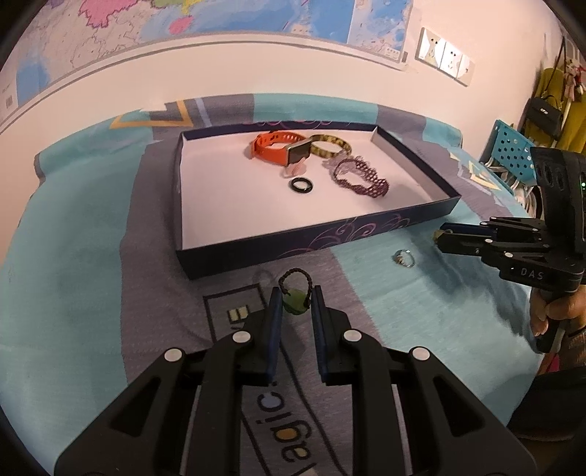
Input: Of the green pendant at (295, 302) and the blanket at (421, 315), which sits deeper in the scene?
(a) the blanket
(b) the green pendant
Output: a
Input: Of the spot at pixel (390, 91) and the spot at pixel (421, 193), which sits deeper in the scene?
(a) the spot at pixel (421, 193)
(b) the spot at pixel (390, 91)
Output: b
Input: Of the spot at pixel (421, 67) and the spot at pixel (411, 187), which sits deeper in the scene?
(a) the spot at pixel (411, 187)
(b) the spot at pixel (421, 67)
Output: b
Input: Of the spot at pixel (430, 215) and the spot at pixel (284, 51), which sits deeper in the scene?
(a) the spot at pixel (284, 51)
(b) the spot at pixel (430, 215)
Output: a
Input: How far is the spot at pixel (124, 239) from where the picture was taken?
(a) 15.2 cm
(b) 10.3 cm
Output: a
